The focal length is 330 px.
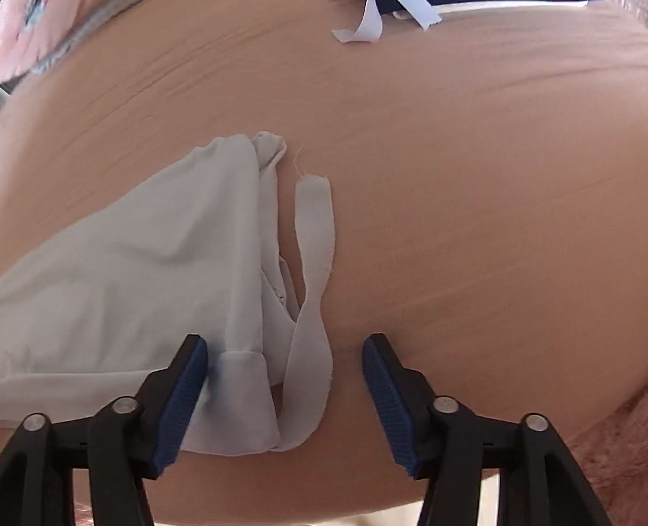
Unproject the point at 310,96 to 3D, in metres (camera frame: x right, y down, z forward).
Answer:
(-0.006, -0.095, 0.170)

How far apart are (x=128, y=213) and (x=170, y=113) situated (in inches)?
3.47

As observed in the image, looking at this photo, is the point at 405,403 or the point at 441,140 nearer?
the point at 405,403

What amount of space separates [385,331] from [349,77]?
14.1 cm

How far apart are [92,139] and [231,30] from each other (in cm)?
16.9

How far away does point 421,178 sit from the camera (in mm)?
134

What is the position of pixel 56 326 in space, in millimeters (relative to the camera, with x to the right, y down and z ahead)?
(-176, 44, 162)

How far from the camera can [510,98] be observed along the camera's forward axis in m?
0.14

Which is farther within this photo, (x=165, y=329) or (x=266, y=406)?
(x=165, y=329)

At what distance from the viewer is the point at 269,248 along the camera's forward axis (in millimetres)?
138

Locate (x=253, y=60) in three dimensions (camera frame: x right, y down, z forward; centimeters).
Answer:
(-4.8, -14.7, 20.1)

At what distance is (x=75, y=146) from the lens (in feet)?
0.82

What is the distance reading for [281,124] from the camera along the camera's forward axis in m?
0.17

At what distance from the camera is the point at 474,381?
10.2 centimetres

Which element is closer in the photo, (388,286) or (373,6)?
(388,286)

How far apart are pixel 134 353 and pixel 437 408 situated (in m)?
0.14

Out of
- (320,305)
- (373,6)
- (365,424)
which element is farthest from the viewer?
(373,6)

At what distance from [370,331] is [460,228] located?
0.175 ft

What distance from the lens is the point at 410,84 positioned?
0.506 feet

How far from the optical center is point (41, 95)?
441mm

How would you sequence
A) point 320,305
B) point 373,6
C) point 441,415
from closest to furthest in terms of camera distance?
point 441,415 < point 320,305 < point 373,6

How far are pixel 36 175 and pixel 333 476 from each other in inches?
16.80

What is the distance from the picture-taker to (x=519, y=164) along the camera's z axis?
0.12 metres
